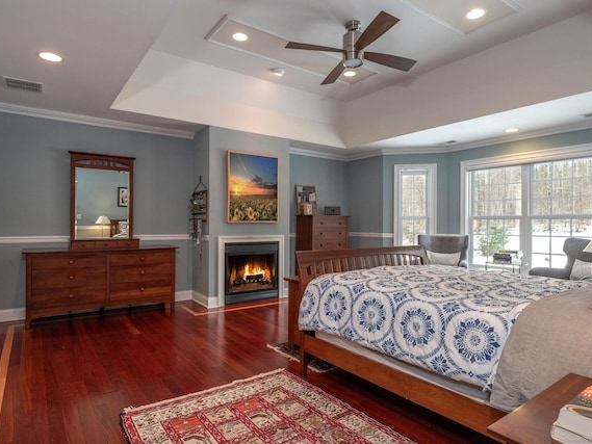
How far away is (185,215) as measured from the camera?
17.7 ft

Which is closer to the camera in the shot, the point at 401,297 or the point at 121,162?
the point at 401,297

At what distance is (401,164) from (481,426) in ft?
17.6

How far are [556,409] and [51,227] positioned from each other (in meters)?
5.06

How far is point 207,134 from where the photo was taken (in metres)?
5.03

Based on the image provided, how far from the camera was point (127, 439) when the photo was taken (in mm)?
1952

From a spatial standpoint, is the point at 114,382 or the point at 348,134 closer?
the point at 114,382

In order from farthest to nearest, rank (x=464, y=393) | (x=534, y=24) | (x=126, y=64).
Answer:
(x=534, y=24) > (x=126, y=64) > (x=464, y=393)

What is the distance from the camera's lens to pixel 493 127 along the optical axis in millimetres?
5103

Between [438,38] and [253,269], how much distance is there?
376 cm

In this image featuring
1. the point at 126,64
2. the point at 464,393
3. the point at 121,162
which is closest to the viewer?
the point at 464,393

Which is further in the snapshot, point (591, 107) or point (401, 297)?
point (591, 107)

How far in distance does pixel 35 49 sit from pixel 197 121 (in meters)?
2.09

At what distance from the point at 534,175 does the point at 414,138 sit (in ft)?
5.88

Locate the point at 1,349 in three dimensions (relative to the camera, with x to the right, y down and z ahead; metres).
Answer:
(-2.66, 1.16, 3.27)

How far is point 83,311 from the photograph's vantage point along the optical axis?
4.58 meters

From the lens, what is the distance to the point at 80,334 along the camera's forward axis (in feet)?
12.3

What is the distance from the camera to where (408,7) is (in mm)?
3461

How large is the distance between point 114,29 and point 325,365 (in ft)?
9.89

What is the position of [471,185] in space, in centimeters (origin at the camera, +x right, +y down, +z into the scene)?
(296, -61, 633)

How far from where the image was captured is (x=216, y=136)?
504 cm

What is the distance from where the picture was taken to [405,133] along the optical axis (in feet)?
18.0

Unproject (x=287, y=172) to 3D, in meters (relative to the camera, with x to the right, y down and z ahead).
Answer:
(-0.13, -0.77, 5.73)
